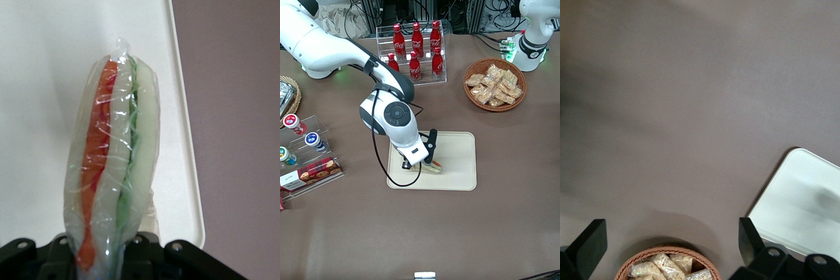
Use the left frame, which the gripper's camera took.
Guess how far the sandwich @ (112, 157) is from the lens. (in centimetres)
Depth: 12 centimetres.

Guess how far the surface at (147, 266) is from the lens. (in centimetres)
Depth: 8 centimetres.

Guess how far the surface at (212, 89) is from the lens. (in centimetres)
Depth: 28 centimetres.

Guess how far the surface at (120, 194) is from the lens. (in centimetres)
Depth: 11 centimetres.

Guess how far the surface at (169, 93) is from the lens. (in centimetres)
Depth: 28 centimetres.

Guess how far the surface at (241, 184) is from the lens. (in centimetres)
Depth: 30 centimetres.

